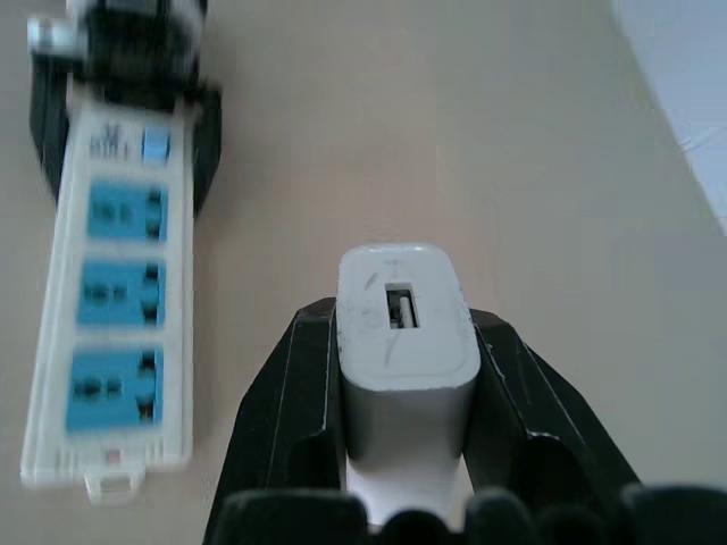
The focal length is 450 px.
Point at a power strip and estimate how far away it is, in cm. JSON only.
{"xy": [109, 414], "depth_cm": 18.3}
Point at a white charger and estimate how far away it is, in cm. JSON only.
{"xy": [407, 343], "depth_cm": 7.2}
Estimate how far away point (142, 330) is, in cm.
20.1
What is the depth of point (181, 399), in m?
0.198
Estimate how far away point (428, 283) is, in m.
0.082
